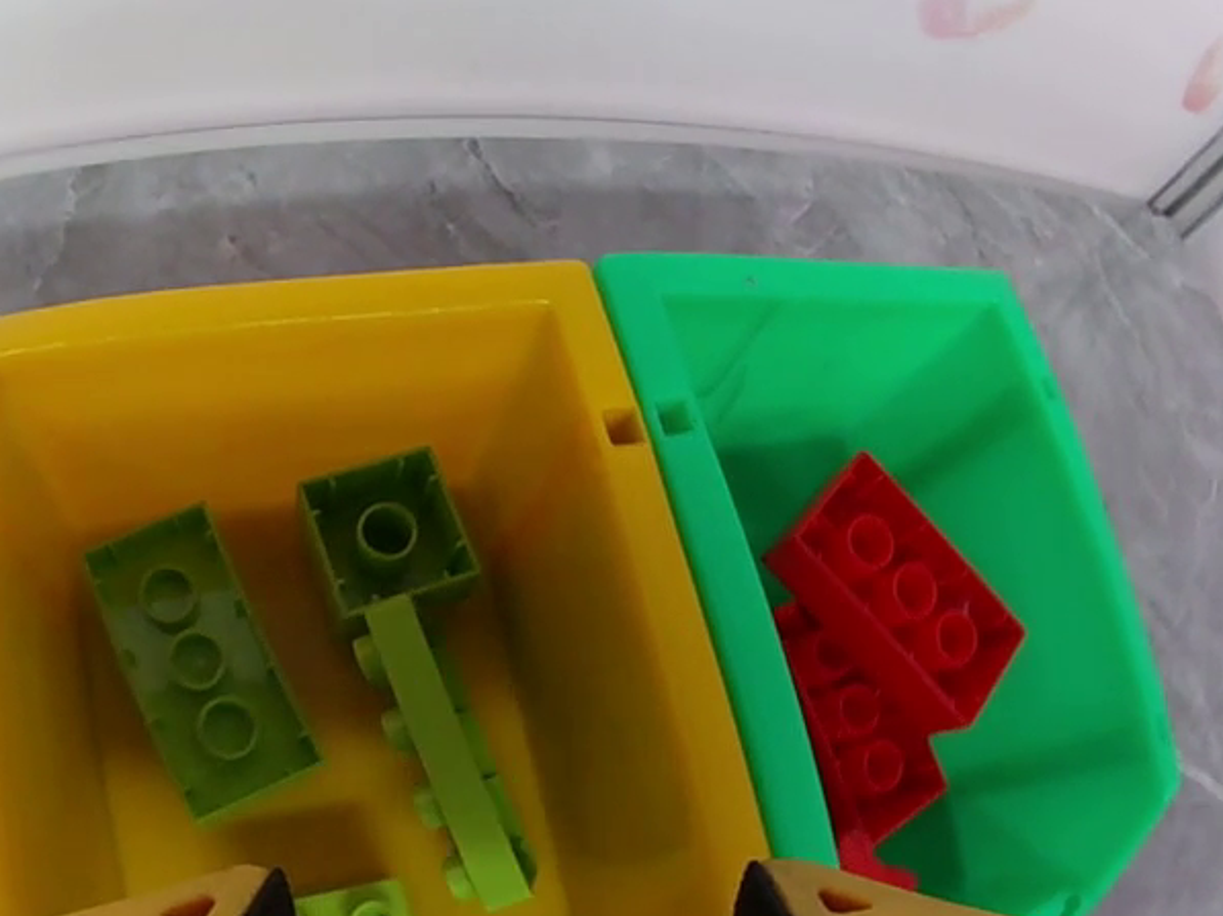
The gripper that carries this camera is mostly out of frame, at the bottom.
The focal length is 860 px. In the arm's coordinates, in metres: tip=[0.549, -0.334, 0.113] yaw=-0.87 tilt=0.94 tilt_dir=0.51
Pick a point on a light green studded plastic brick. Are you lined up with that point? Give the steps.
Light green studded plastic brick: pixel (195, 660)
Going straight down, the gripper lands at: (418, 878)
Gap right in the picture ≈ -0.051 m
Gap up in the picture ≈ 0.043 m
Picture right, in the arm's axes = (cos(yaw), sin(yaw)) = (cos(-0.87), sin(-0.87)) = (0.645, -0.764)
Picture up, in the arm's axes = (-sin(yaw), cos(yaw)) = (0.764, 0.645)
Move = gap right · picture right + gap up · picture up = -0.051 · (0.645, -0.764) + 0.043 · (0.764, 0.645) = (0.000, 0.067) m
New position = tip + move = (0.549, -0.334) + (0.000, 0.067) = (0.549, -0.267) m
Distance to move = √(0.000² + 0.067²) = 0.067 m
Lined up (within 0.02 m)? 0.067 ≥ 0.02, so no
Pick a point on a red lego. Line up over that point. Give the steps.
Red lego: pixel (871, 568)
Going straight down, the gripper lands at: (418, 878)
Gap right in the picture ≈ 0.094 m
Gap up in the picture ≈ 0.065 m
Picture right, in the arm's axes = (cos(yaw), sin(yaw)) = (cos(-0.87), sin(-0.87)) = (0.645, -0.764)
Picture up, in the arm's axes = (-sin(yaw), cos(yaw)) = (0.764, 0.645)
Move = gap right · picture right + gap up · picture up = 0.094 · (0.645, -0.764) + 0.065 · (0.764, 0.645) = (0.110, -0.030) m
New position = tip + move = (0.549, -0.334) + (0.110, -0.030) = (0.659, -0.364) m
Distance to move = √(0.110² + (-0.030)²) = 0.114 m
Already lined up (within 0.02 m)? 0.114 ≥ 0.02, so no
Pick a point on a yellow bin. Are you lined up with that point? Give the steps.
Yellow bin: pixel (80, 423)
Going straight down, the gripper lands at: (418, 878)
Gap right in the picture ≈ -0.075 m
Gap up in the picture ≈ 0.076 m
Picture right, in the arm's axes = (cos(yaw), sin(yaw)) = (cos(-0.87), sin(-0.87)) = (0.645, -0.764)
Picture up, in the arm's axes = (-sin(yaw), cos(yaw)) = (0.764, 0.645)
Move = gap right · picture right + gap up · picture up = -0.075 · (0.645, -0.764) + 0.076 · (0.764, 0.645) = (0.010, 0.106) m
New position = tip + move = (0.549, -0.334) + (0.010, 0.106) = (0.559, -0.228) m
Distance to move = √(0.010² + 0.106²) = 0.106 m
Lined up (within 0.02 m)? 0.106 ≥ 0.02, so no
